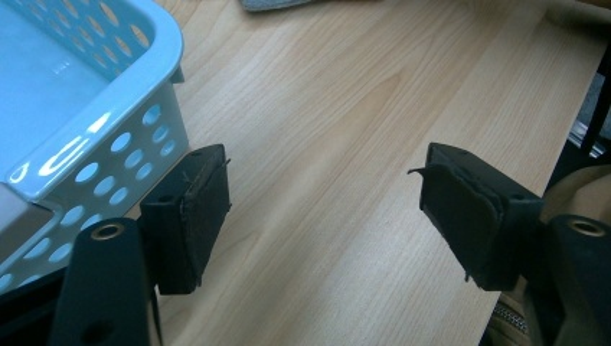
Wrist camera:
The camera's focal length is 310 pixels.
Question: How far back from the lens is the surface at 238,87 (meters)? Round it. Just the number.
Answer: 0.19

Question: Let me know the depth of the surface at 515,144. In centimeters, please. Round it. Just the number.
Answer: 21

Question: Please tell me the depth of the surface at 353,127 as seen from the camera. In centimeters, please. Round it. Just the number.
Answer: 19

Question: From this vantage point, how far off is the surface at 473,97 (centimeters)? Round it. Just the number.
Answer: 22

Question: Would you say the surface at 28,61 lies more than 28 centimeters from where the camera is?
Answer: no

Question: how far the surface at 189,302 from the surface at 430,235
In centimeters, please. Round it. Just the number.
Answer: 13

